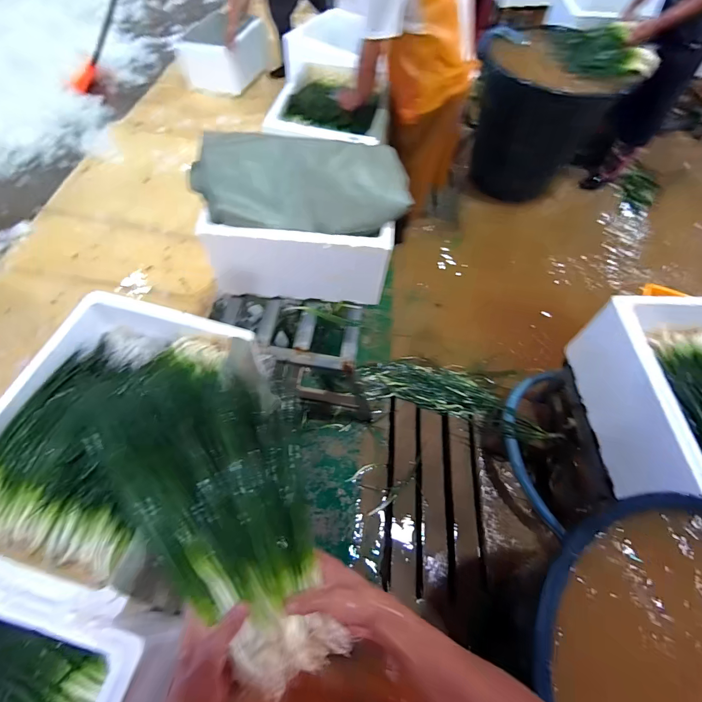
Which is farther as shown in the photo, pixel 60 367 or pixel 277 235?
pixel 277 235

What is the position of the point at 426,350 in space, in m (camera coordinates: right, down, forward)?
(0.390, 0.000, 1.920)

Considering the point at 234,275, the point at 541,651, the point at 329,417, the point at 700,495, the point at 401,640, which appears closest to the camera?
the point at 401,640

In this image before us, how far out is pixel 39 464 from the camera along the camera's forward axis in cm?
73.9

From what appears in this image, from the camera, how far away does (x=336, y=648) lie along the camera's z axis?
443mm

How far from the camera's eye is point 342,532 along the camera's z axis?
4.504 ft

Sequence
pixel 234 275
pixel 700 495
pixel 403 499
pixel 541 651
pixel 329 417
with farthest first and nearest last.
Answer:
pixel 329 417, pixel 403 499, pixel 234 275, pixel 700 495, pixel 541 651

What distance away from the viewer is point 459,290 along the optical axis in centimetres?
201.5

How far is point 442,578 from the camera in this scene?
129.2 cm

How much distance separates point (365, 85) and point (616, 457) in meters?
1.637

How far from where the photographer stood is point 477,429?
1.616 meters

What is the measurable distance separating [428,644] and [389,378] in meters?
1.306

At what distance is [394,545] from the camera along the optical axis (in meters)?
1.366

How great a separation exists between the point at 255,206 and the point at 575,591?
48.06 inches

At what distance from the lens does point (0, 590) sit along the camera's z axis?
61.5 centimetres

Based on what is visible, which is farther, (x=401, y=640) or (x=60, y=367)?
(x=60, y=367)

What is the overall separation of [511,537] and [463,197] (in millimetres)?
1894

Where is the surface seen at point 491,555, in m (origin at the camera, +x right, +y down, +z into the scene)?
(0.506, 0.738, 1.317)

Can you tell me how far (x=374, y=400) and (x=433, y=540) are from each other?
59.7 centimetres

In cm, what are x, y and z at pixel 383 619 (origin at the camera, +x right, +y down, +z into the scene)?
(3.9, 32.7, 44.1)

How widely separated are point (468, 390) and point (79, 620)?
150.9cm

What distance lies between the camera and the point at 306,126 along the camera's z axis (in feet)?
4.985

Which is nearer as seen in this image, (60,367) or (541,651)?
(541,651)
